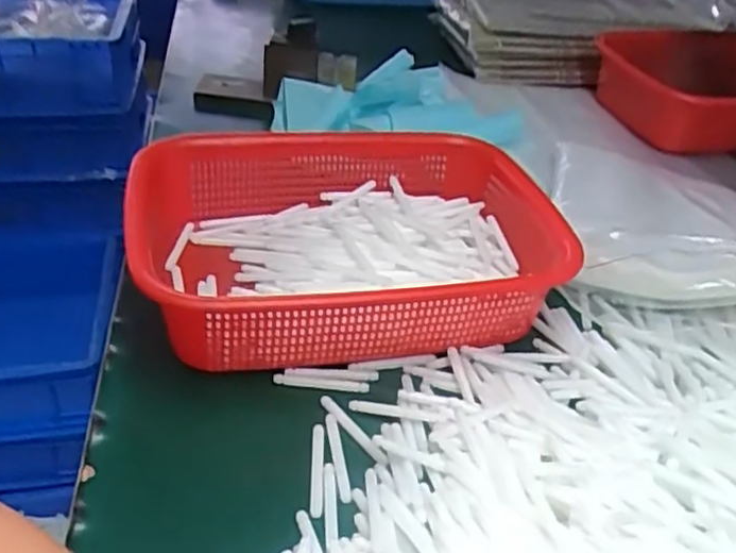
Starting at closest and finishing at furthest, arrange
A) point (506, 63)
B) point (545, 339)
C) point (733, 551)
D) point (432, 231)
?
point (733, 551)
point (545, 339)
point (432, 231)
point (506, 63)

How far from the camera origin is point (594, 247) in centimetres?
48.2

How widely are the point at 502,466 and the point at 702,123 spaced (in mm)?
517

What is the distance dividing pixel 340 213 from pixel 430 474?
0.755 feet

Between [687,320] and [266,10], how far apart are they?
2.466 ft

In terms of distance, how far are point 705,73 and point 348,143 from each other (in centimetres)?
61.8

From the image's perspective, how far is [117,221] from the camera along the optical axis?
1010 millimetres

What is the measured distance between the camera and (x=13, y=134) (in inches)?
36.74

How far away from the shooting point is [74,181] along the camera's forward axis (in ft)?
3.22

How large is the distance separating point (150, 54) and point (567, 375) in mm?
882

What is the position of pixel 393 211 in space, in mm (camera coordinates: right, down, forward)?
(20, -50, 542)

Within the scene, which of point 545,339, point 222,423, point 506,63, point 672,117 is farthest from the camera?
point 506,63

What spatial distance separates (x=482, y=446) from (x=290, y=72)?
423 mm

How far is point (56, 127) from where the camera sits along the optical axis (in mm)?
935

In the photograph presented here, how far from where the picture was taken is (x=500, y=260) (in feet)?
1.74

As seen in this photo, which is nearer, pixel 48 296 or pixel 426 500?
pixel 426 500

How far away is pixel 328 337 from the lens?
42.0cm

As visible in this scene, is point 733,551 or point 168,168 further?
point 168,168

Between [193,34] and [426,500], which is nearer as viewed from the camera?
[426,500]

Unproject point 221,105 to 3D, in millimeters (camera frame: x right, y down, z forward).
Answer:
(-145, -168, 702)

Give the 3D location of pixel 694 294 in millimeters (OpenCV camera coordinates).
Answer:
(231, 12, 500)

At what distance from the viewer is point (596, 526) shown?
0.34 metres

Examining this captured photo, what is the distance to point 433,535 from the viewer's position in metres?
0.35
